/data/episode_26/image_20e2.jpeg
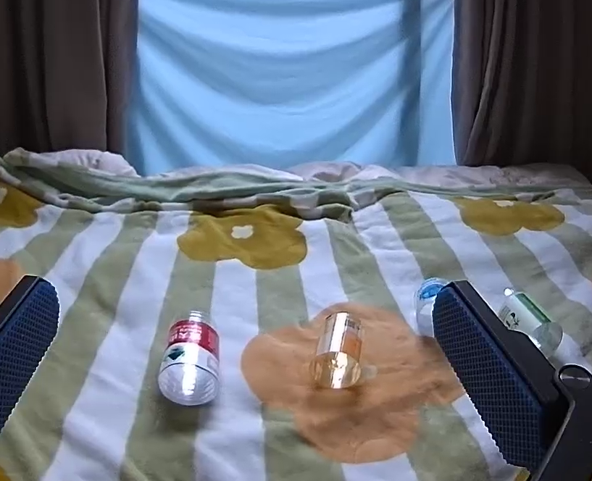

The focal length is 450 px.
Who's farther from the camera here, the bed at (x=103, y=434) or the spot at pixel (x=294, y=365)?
The spot at pixel (x=294, y=365).
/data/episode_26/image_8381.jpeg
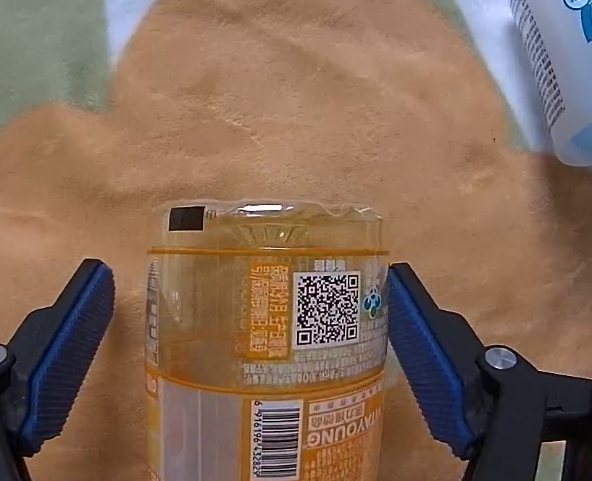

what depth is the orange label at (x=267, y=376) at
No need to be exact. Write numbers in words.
Eighty-seven millimetres.
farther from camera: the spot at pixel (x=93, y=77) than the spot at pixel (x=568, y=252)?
No.
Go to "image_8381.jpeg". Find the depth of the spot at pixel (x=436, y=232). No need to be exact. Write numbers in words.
One hundred forty-four millimetres.
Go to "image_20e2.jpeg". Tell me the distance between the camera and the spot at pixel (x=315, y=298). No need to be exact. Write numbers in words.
Six hundred ninety millimetres.
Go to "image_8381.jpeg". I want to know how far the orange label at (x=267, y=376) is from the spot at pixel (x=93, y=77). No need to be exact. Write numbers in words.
One hundred nine millimetres.
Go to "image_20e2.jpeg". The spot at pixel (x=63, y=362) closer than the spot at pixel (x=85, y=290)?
Yes.
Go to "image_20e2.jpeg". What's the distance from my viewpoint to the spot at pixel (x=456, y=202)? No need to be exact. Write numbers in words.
Nine hundred twenty millimetres.
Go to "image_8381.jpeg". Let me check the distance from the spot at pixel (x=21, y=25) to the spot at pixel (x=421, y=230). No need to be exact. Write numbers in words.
One hundred fifty-eight millimetres.
